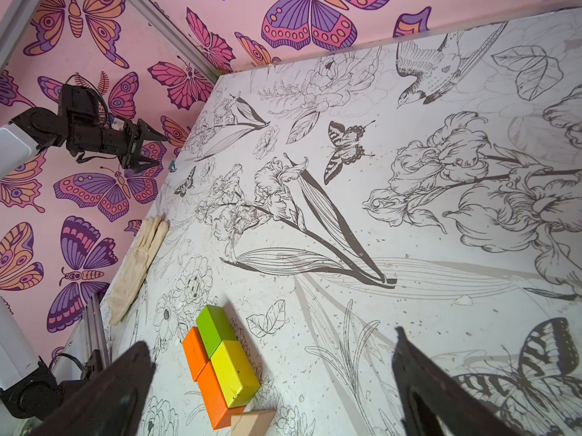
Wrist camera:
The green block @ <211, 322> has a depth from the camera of 33.3cm.
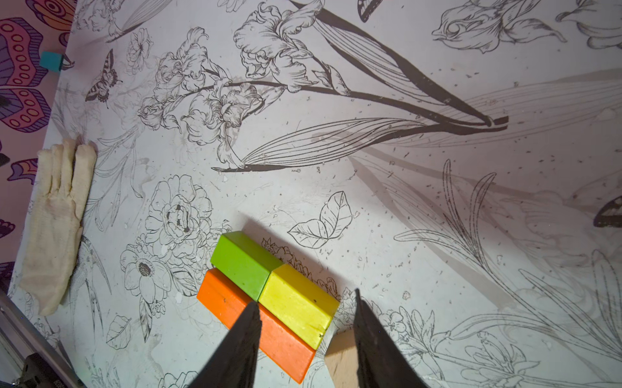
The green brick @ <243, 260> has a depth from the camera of 19.8cm.
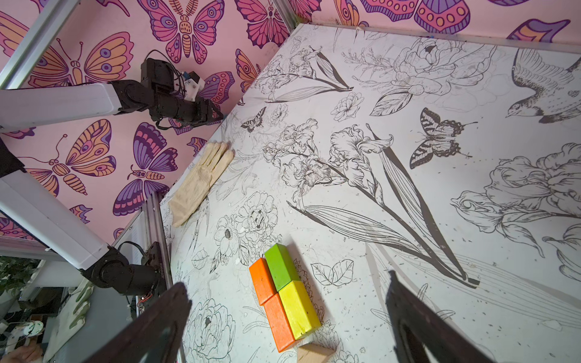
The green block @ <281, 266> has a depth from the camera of 31.4cm.
